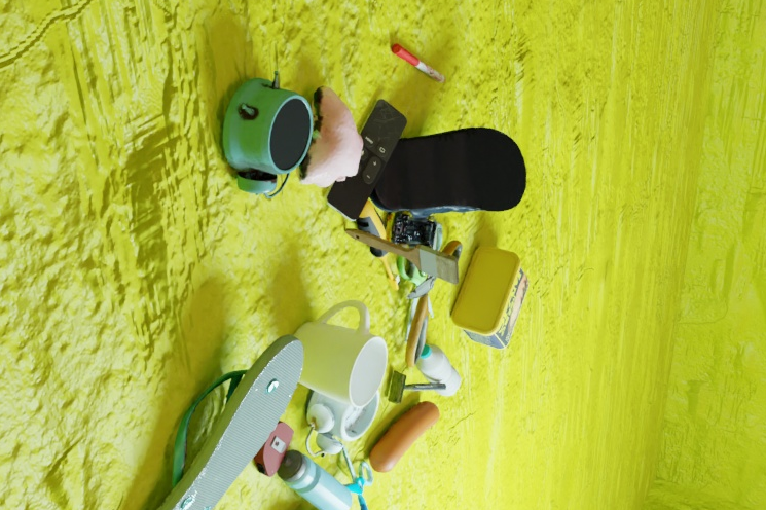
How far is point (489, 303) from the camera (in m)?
1.430
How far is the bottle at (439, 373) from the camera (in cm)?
136.5
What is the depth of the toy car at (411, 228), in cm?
120.7
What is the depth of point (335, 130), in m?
0.950
